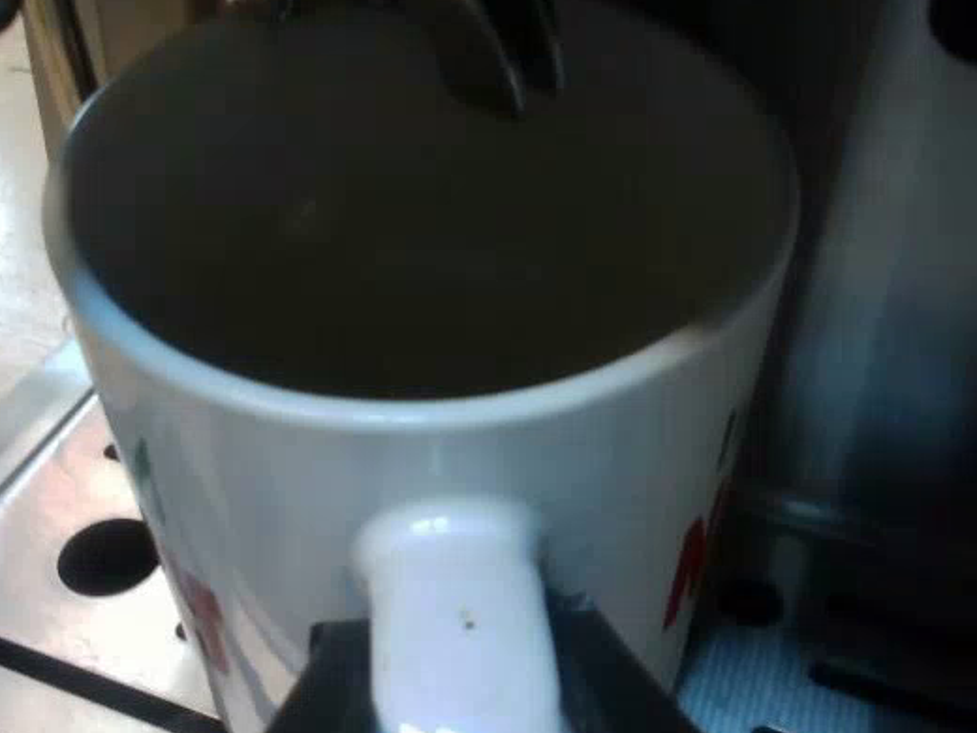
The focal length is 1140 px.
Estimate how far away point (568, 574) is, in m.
0.124
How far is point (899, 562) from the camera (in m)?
0.208
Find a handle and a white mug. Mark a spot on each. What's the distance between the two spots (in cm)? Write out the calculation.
Handle: at (463, 664), depth ~ 9.6 cm
White mug: at (299, 508), depth ~ 11.2 cm
Difference in the image plane ~ 2.0 cm
Depth difference = 11.2 - 9.6 = 1.6 cm
Straight-line distance = sqrt(difference in the image plane**2 + depth difference**2) = sqrt(2.0**2 + 1.6**2) = 2.6 cm
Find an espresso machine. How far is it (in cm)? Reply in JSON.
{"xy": [25, 711], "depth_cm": 19.1}
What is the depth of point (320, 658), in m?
0.097
